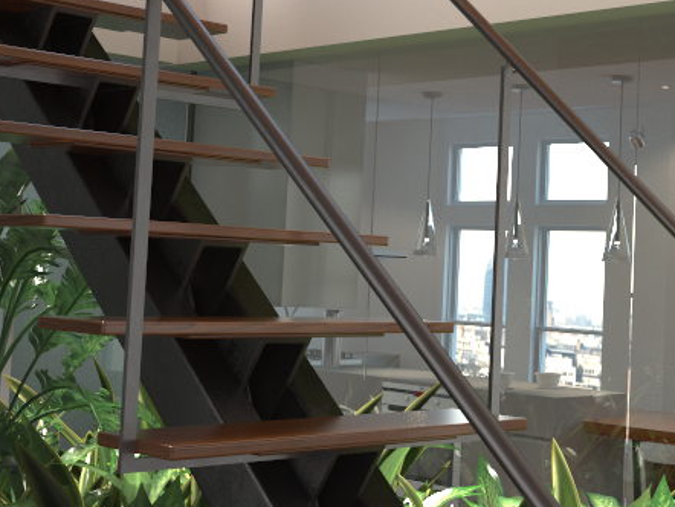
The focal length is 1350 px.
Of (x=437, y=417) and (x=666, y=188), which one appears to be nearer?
(x=437, y=417)

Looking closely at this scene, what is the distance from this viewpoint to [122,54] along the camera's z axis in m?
5.59

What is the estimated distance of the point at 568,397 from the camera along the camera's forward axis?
4.27m

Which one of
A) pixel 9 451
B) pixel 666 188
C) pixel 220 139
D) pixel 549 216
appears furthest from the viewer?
pixel 220 139

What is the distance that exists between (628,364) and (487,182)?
84cm

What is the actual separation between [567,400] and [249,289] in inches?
74.0

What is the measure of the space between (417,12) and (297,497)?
8.91 ft

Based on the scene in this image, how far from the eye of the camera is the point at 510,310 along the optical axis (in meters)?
4.48

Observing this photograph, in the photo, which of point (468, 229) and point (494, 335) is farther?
point (468, 229)

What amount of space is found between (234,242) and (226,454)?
0.61 m

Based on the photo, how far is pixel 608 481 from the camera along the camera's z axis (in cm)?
414

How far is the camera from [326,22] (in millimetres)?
5029

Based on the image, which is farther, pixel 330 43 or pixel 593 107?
pixel 330 43

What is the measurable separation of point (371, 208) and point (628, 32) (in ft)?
4.21

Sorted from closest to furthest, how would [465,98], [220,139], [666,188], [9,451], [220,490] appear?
[220,490]
[9,451]
[666,188]
[465,98]
[220,139]

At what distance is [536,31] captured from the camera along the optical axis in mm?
4430

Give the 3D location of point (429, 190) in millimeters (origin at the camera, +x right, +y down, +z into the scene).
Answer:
(327, -224, 4789)

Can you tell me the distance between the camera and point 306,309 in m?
5.27

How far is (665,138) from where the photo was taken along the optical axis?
4.02m

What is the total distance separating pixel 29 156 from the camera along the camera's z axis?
2.86 metres

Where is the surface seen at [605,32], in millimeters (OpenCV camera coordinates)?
(848, -700, 4211)

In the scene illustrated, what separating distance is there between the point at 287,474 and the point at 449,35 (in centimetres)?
266

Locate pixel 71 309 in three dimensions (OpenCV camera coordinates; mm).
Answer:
(-749, 154, 3986)
